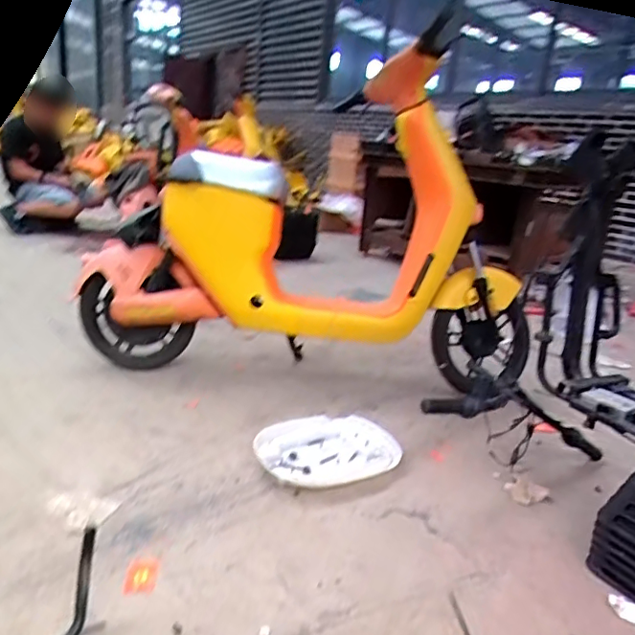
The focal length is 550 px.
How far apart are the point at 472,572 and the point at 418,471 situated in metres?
0.30

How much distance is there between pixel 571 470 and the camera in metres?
1.43

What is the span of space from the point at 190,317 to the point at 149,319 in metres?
0.12

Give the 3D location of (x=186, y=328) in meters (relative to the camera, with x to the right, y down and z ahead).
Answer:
(-0.423, 0.034, 1.778)

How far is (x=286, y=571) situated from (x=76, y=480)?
1.725 feet

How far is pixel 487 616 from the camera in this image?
3.080 ft

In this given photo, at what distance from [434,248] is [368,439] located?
580 millimetres

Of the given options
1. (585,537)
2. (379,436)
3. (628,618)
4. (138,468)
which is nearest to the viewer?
(628,618)

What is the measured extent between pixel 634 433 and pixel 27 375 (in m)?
1.57

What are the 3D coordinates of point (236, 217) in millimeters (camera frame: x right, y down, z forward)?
(-236, -289, 1606)

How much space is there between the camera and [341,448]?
1378 mm

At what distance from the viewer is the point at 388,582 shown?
3.271 feet

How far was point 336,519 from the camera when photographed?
3.669 feet

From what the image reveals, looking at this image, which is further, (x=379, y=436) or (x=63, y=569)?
(x=379, y=436)

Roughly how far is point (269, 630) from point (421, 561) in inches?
13.32

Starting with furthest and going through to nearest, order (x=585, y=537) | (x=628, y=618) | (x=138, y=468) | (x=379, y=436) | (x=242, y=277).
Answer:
1. (x=242, y=277)
2. (x=379, y=436)
3. (x=138, y=468)
4. (x=585, y=537)
5. (x=628, y=618)

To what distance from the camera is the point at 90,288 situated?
5.622 ft

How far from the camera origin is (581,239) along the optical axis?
117.3cm

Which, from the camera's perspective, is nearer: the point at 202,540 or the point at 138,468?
the point at 202,540

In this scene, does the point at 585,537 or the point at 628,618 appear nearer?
the point at 628,618

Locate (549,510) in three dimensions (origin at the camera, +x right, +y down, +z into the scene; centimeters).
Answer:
(51.8, 43.0, 122.1)

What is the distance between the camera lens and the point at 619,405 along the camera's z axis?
3.579ft

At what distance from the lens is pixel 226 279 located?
5.418 ft
